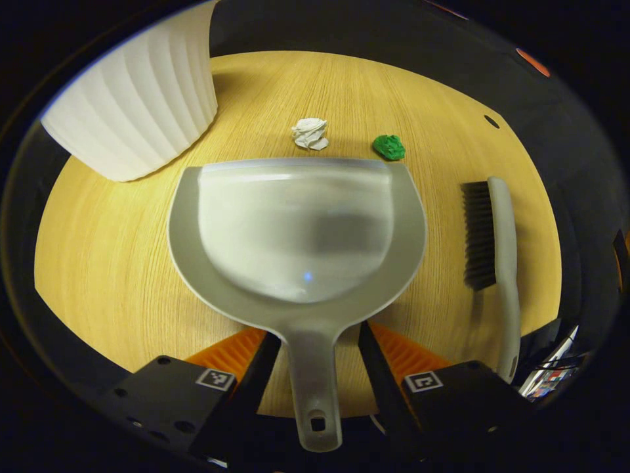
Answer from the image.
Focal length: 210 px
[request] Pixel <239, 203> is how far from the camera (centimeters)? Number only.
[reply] 17.3
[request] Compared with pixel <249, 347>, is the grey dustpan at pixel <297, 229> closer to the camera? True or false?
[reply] false
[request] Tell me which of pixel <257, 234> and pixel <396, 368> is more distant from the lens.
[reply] pixel <257, 234>
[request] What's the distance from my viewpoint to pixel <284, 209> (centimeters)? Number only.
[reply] 17.4
